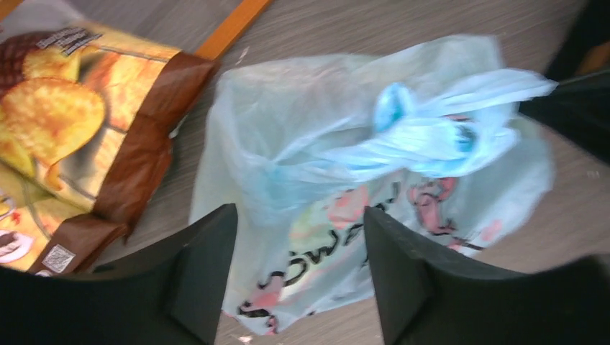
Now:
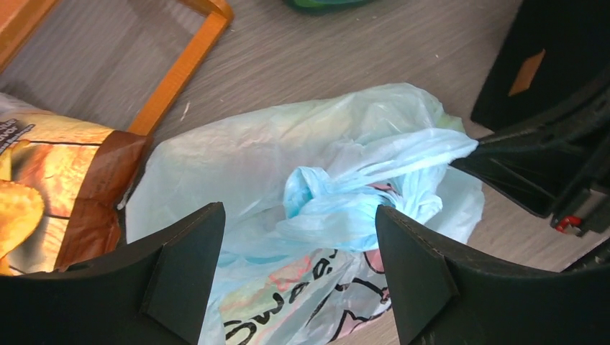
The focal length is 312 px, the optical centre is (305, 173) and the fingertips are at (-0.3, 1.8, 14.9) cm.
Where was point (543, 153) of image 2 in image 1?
out of view
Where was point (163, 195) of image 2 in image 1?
[241, 111]
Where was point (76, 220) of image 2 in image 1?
[133, 136]
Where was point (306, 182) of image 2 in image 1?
[399, 100]
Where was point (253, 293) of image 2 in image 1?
[311, 226]
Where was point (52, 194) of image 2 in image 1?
[114, 103]
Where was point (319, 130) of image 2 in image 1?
[389, 69]
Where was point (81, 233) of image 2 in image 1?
[134, 153]
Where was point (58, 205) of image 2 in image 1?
[119, 115]
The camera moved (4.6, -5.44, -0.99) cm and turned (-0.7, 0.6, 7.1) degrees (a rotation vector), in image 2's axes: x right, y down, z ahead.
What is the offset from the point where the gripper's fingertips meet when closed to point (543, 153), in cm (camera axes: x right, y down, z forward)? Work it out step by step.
Match in image 1: out of view, so can't triangulate
Depth ≈ 19.9 cm
Right of the camera ≈ 15.4 cm
Down from the camera ≈ -1.3 cm
From the fingertips = (right, down, depth) − fingertips = (15.4, -1.3, 19.9) − (-0.3, 1.8, 14.9) = (15.7, -3.1, 5.0) cm
Between the fingers? no
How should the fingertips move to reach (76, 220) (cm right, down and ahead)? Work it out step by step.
Match in image 1: (133, 136)
Lens distortion: small
With the camera's turn undone = (133, 136) rotated by (0.7, -0.6, -7.1) degrees = (125, 154)
Disparity in y = 154 − 220 = -66 px
Pixels from centre = 154 − 173 = -19 px
Depth = (focal length × move down − pixels from centre × move ahead) / disparity = (312 × (-5.44) − (-19) × (-0.99)) / (-66) = (-1697.28 − 18.81) / (-66) = -1716.09 / (-66) = 26.0 cm
Right of the camera ≈ -19.3 cm
Down from the camera ≈ 4.0 cm
From the fingertips = (right, down, depth) − fingertips = (-19.3, 4.0, 26.0) − (-0.3, 1.8, 14.9) = (-19.0, 2.2, 11.1) cm
Between the fingers? no
